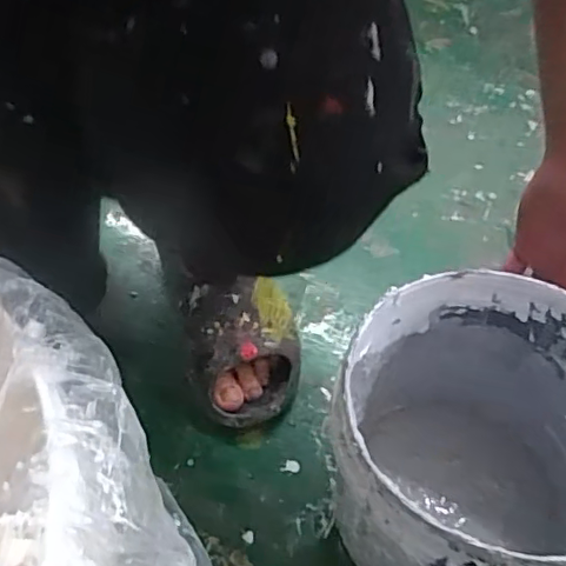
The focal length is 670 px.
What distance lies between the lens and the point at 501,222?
0.826 m

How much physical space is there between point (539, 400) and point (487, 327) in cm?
8.3

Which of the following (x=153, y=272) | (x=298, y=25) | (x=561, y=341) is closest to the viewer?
(x=298, y=25)

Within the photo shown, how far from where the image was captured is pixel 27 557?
0.197 meters

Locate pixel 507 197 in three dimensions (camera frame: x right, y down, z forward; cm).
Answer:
(28.1, -10.6, 85.9)

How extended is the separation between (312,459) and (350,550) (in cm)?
9.2

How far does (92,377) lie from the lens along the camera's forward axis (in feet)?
0.819

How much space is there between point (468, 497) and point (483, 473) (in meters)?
0.024

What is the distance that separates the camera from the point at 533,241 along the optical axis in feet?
1.778

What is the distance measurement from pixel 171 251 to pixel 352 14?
115mm

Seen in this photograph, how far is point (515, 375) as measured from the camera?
58.4 cm

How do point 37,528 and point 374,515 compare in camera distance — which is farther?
point 374,515

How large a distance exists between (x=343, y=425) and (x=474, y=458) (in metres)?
0.221

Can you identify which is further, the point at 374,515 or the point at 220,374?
the point at 220,374

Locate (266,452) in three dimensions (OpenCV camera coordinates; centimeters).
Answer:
(-1.6, 16.2, 62.7)

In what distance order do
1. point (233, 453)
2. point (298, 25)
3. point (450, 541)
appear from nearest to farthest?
point (298, 25) → point (450, 541) → point (233, 453)

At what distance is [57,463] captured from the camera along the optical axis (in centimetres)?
21.9

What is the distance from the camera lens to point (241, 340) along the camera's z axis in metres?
0.646

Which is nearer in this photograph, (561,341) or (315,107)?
(315,107)

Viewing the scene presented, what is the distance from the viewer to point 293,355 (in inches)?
25.96

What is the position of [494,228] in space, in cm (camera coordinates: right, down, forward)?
(25.4, -6.4, 82.2)

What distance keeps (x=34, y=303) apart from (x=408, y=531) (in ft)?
0.886

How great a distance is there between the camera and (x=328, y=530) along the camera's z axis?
0.582 metres
